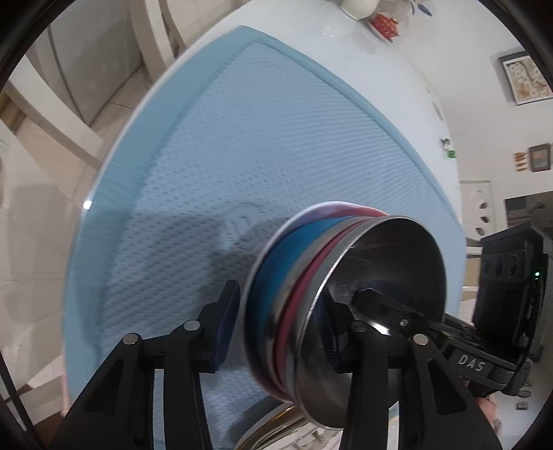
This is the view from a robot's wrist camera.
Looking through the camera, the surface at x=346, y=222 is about eleven centimetres away.
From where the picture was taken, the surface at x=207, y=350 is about seven centimetres away.
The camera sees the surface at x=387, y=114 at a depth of twenty-eight centimetres.
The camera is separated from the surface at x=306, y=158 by nineteen centimetres.
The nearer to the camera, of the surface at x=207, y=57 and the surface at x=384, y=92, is the surface at x=207, y=57.
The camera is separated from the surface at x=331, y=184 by twenty centimetres.
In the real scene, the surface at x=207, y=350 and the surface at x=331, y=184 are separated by eighteen centimetres, point to point.
